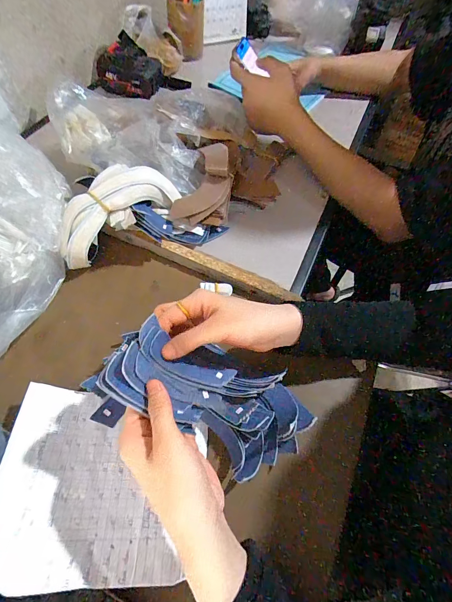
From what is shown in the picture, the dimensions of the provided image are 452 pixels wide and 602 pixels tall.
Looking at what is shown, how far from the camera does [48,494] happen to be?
28.1 centimetres

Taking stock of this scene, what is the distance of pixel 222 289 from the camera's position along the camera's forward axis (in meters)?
0.412

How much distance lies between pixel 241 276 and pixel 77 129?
32.2cm

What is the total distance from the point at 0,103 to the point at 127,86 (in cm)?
22.5

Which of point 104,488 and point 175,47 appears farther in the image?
point 175,47

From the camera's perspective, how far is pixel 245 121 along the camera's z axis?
54.5 cm

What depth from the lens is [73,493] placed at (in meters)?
0.290

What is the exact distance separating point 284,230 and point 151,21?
1.878 ft

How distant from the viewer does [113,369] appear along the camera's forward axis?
0.240 meters

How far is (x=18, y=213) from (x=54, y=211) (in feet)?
0.128

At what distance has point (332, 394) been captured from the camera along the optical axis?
37.1cm

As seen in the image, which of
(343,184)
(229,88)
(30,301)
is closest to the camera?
(30,301)

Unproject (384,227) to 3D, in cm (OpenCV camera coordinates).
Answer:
(26.9, -12.5, 52.4)

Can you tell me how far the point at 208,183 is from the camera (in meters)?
0.448

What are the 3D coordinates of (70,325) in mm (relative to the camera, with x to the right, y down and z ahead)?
(-206, 33, 401)

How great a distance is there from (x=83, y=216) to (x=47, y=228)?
4.6cm

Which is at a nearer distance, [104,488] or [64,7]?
[104,488]

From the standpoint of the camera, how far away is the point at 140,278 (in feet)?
1.418

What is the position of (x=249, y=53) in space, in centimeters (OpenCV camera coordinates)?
(4.2, -43.7, 55.1)

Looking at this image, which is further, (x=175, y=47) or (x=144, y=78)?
(x=175, y=47)

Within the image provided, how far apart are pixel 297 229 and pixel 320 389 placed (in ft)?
0.843

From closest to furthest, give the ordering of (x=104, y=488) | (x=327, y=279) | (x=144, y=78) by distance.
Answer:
(x=104, y=488) → (x=144, y=78) → (x=327, y=279)

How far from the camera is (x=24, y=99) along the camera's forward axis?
55.4 centimetres
